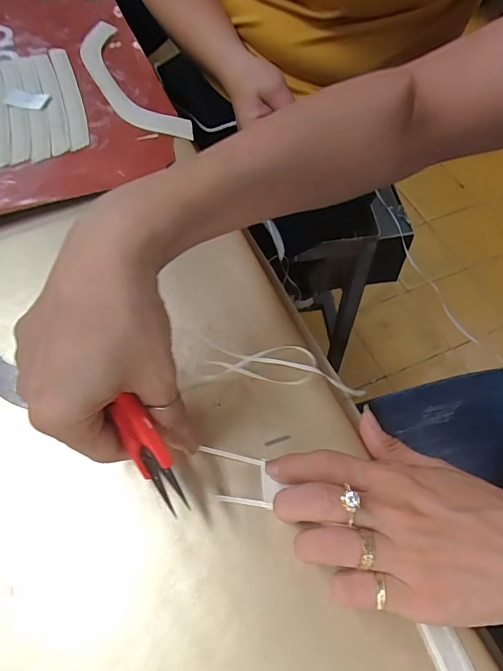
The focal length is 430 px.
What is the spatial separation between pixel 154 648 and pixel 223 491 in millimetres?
83

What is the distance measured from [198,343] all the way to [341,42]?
345 mm

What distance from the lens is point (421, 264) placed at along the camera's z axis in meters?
1.251

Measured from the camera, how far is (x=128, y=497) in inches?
9.92

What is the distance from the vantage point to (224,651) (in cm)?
21.8

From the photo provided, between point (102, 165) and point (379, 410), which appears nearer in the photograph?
point (102, 165)

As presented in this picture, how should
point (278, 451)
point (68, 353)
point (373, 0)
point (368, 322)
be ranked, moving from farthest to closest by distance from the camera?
point (368, 322), point (373, 0), point (278, 451), point (68, 353)

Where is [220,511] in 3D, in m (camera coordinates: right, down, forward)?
(-0.018, 0.102, 0.251)

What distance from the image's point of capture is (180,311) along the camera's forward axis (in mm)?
316

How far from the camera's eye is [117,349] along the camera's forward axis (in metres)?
0.188

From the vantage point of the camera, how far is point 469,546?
0.203m

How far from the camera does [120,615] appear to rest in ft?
0.739

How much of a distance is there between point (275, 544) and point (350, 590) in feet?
0.172

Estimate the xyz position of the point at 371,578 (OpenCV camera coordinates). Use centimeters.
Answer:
(5.6, 11.3, 20.1)

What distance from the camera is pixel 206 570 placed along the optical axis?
235 millimetres

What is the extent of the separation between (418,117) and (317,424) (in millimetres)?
192

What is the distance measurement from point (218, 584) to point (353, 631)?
0.238 ft

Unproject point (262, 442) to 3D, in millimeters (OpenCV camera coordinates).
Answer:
(7, 66, 269)

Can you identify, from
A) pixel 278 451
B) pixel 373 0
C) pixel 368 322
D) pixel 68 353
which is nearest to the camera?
pixel 68 353

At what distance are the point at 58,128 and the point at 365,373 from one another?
84.5 cm

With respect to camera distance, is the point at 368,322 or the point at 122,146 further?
the point at 368,322

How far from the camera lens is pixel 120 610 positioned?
0.742 ft

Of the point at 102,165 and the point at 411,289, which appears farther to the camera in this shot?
the point at 411,289
